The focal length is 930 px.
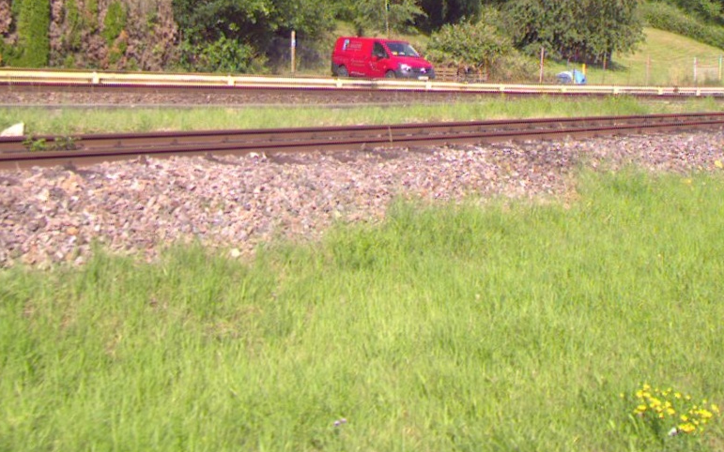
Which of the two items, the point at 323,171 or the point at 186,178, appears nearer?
the point at 186,178

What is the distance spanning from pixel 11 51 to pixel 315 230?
18.4 m

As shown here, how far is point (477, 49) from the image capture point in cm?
4113

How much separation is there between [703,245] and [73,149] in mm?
5648

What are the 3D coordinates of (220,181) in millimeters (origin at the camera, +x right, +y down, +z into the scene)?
(-1127, -336, 7352)

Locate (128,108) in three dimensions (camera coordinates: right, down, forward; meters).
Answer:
(-3.54, -1.71, 13.88)

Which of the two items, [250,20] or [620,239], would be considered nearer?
[620,239]

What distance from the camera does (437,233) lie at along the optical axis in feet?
24.8

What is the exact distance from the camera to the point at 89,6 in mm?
24298

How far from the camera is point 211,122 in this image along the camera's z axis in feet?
40.4

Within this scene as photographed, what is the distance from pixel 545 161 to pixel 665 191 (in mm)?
1259

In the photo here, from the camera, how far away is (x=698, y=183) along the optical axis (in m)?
10.6

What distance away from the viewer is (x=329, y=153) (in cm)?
896

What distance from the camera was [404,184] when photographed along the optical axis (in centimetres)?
838

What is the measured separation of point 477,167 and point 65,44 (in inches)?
699

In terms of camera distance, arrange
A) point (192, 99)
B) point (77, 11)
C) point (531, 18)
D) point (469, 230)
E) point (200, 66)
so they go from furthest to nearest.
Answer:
1. point (531, 18)
2. point (200, 66)
3. point (77, 11)
4. point (192, 99)
5. point (469, 230)

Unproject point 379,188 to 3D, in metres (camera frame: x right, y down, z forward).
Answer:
(0.15, -0.32, 8.26)

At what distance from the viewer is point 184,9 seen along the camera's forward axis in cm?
2706

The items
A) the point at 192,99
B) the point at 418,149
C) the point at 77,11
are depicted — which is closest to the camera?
the point at 418,149

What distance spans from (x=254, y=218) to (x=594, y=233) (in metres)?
2.88

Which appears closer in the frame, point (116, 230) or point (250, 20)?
point (116, 230)

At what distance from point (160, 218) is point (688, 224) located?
4.90 m

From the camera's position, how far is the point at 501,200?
28.0 feet
